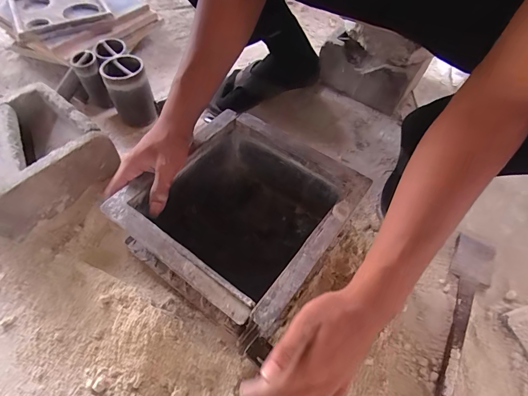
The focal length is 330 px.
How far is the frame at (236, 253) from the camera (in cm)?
46.2
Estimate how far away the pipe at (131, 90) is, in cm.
62.9
